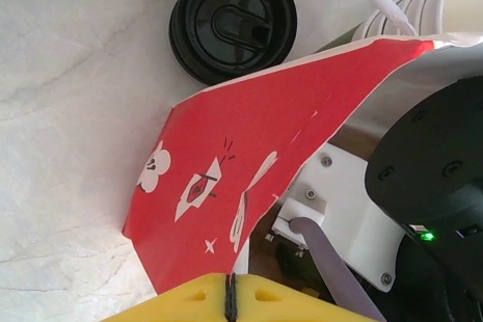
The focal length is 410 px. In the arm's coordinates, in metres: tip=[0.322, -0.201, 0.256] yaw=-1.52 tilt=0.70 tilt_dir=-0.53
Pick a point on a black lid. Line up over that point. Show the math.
Black lid: pixel (232, 26)
Where the gripper would land: (97, 223)
Gap right in the image: about 0.091 m
Gap up in the image: about 0.150 m
Image right, in the arm's axes = (cos(yaw), sin(yaw)) = (cos(-1.52), sin(-1.52)) = (0.051, -0.999)
Image up, in the arm's axes = (-sin(yaw), cos(yaw)) = (0.999, 0.051)
Move = gap right * image right + gap up * image up = 0.091 * (0.051, -0.999) + 0.150 * (0.999, 0.051) = (0.154, -0.083) m
Goal = tip + move = (0.322, -0.201) + (0.154, -0.083) = (0.476, -0.284) m
Length of the move = sqrt(0.154^2 + (-0.083)^2) = 0.175 m
Lined up before the move (within 0.02 m)? 0.175 >= 0.02, so no
